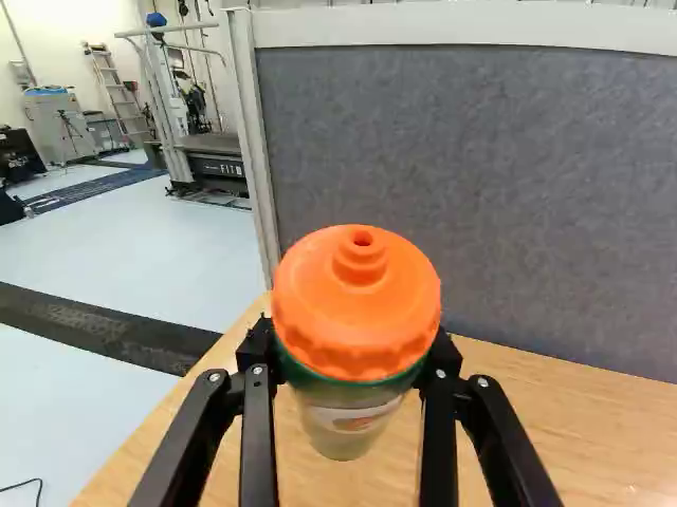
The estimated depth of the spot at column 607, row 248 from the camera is 15in.
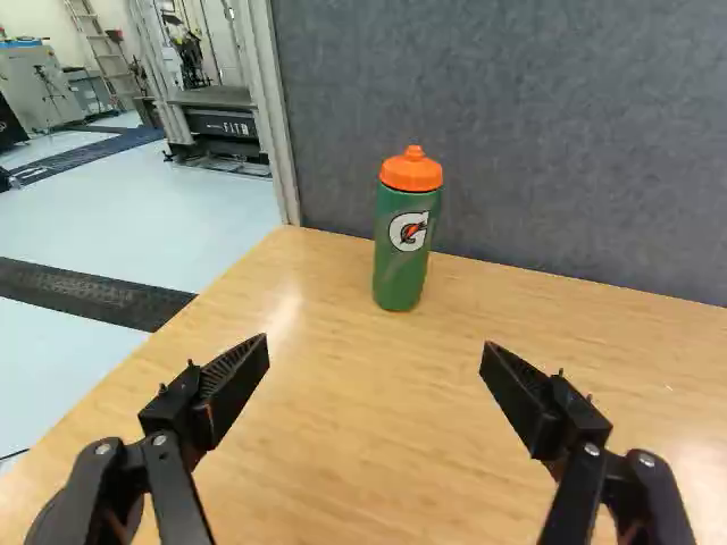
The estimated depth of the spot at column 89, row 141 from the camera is 141in.
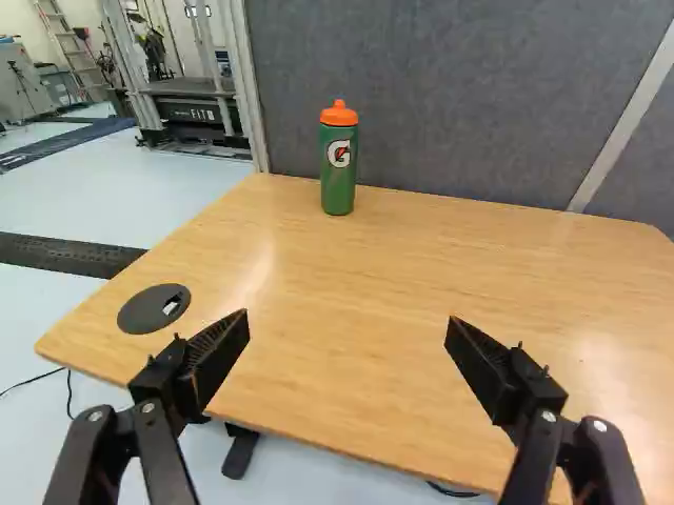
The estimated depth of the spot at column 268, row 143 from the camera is 28in.
